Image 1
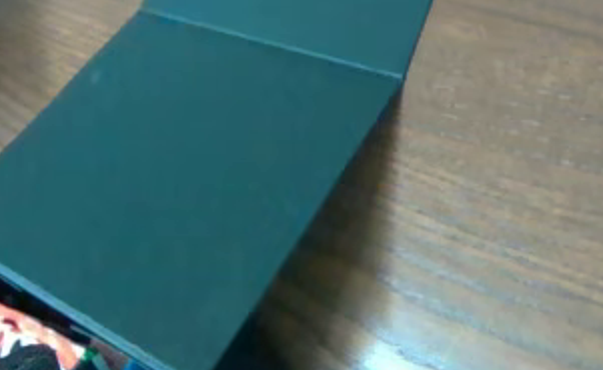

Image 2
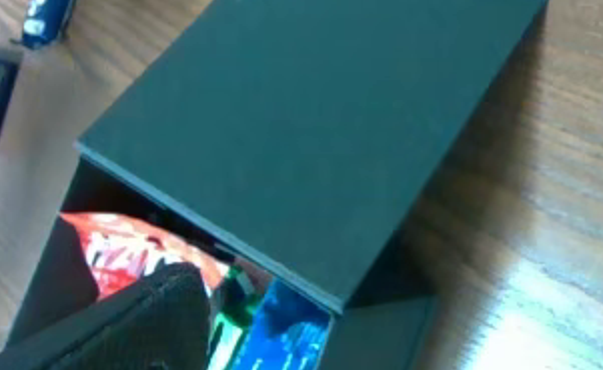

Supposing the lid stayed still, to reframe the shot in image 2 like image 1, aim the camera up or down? up
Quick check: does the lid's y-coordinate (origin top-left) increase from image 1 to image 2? no
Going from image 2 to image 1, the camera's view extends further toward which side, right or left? right
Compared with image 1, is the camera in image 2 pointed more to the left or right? left
